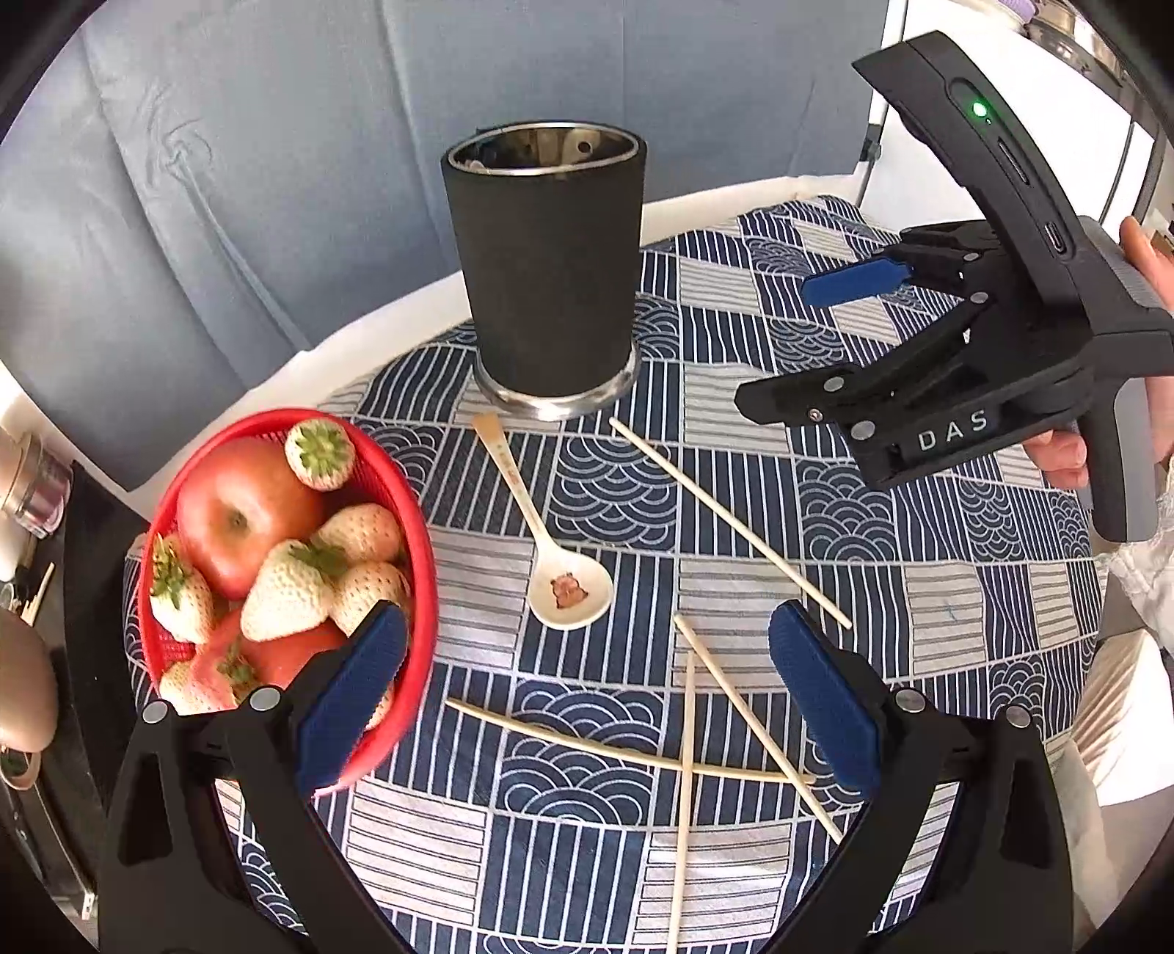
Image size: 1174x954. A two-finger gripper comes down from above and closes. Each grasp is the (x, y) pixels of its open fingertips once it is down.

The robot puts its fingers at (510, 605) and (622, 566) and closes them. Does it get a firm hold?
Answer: Yes

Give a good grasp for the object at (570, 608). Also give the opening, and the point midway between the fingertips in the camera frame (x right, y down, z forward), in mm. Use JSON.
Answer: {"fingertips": [[503, 520], [550, 498]], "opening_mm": 30, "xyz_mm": [-33, 18, 254]}

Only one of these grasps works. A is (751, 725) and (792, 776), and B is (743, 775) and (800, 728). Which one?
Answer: B

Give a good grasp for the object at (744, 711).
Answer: [[748, 766], [792, 731]]

